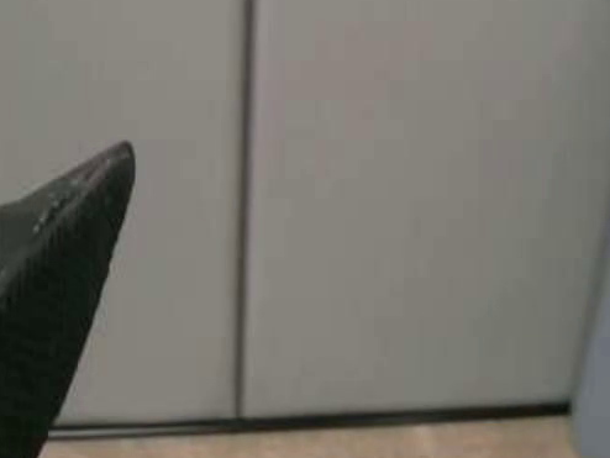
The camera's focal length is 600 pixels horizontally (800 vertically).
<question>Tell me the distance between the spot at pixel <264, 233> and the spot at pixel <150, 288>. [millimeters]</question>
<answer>129 millimeters</answer>
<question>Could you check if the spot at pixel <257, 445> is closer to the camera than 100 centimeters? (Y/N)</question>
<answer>Y</answer>
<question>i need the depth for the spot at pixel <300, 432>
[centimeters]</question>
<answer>75.6 centimeters</answer>
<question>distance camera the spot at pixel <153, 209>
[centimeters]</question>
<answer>62.6 centimeters</answer>
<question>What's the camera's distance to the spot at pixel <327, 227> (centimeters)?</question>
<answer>65.4 centimeters</answer>
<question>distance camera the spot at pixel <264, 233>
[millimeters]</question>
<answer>649 millimeters</answer>
